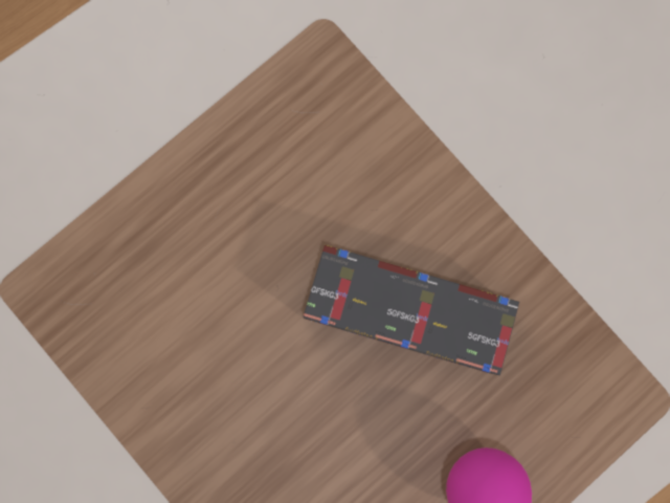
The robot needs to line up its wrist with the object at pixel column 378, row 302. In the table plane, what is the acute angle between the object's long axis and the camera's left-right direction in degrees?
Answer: 16
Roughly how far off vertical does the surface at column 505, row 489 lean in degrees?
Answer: 74
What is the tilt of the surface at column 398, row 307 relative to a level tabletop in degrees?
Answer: 0
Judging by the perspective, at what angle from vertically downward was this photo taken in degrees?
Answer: 7
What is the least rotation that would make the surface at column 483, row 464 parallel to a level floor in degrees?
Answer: 51
